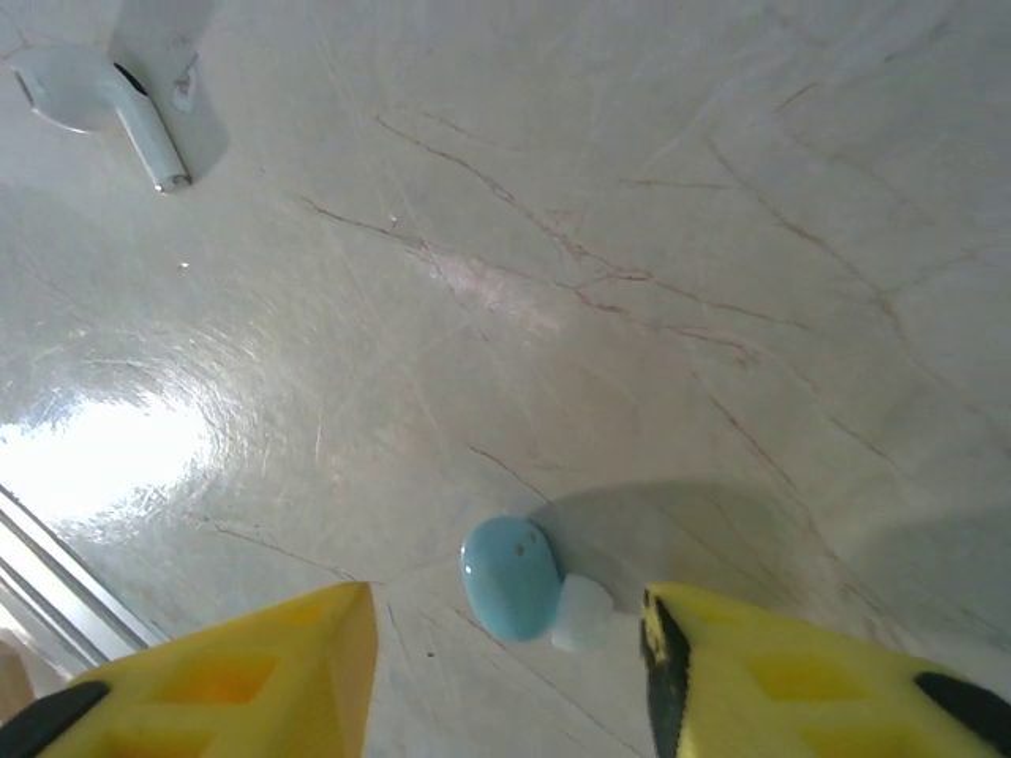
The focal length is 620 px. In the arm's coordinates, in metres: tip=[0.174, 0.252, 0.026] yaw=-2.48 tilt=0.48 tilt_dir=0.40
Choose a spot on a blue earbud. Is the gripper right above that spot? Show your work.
Blue earbud: at (509, 580)
Spot straight below the gripper: (536, 576)
Gap right in the picture ≈ -0.004 m
Gap up in the picture ≈ -0.001 m
Picture right, in the arm's axes = (cos(yaw), sin(yaw)) = (cos(-2.48), sin(-2.48)) = (-0.789, -0.614)
Picture up, in the arm's axes = (-sin(yaw), cos(yaw)) = (0.614, -0.789)
Move = gap right · picture right + gap up · picture up = -0.004 · (-0.789, -0.614) + (-0.001) · (0.614, -0.789) = (0.003, 0.003) m
Target = tip + move = (0.174, 0.252) + (0.003, 0.003) = (0.177, 0.255) m
Distance to move = √(0.003² + 0.003²) = 0.004 m
Lined up (within 0.02 m)? 0.004 < 0.02, so yes
